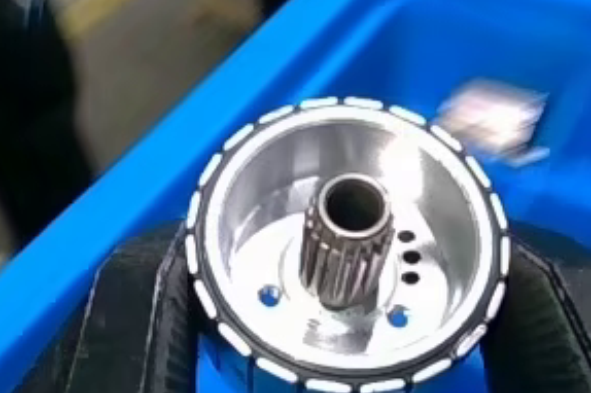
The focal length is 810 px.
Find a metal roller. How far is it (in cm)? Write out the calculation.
Location: (346, 233)
Edges: (219, 366), (460, 144)
Size in the image = sqrt((460 - 219)**2 + (366 - 144)**2) = 328 px
Real size ~ 3.7 cm
Depth = focal length * real size / size in the image = 810 * 3.7 / 328 = 9.1 cm
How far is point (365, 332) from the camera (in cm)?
8.8
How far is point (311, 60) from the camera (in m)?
0.195
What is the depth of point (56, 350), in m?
0.072
